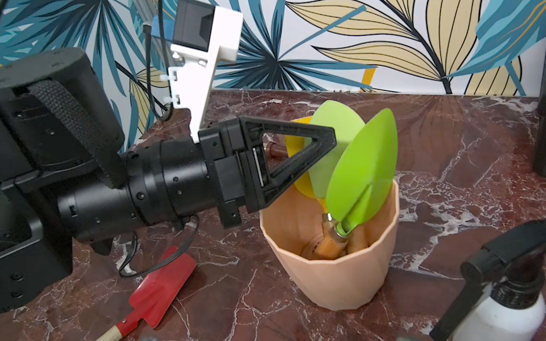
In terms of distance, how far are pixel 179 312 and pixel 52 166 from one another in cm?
27.3

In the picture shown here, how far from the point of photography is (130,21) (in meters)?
0.766

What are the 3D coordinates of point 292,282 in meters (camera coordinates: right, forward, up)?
(0.024, 0.396, -0.131)

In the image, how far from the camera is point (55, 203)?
215mm

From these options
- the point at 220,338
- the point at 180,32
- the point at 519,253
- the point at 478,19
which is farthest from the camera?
the point at 478,19

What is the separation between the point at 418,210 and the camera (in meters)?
0.418

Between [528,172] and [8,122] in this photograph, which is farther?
[528,172]

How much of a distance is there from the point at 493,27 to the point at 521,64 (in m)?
0.076

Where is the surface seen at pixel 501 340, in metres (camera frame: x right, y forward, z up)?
(0.168, 0.230, -0.116)

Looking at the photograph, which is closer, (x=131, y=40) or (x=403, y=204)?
(x=403, y=204)

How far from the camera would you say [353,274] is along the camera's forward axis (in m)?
0.281

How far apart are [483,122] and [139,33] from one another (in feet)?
2.510

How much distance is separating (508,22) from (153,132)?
2.343ft

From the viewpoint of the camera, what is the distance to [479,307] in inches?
9.14

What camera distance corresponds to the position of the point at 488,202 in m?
0.400

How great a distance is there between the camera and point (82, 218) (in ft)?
0.723

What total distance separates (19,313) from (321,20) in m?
0.687

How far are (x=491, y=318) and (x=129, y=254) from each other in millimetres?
462

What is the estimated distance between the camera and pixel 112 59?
74.1 cm

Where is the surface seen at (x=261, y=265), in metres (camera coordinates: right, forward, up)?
(-0.015, 0.426, -0.118)

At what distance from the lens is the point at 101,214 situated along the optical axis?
0.728ft

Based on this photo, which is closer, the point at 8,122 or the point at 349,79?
the point at 8,122

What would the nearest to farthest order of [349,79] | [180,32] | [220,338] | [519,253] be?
1. [519,253]
2. [180,32]
3. [220,338]
4. [349,79]
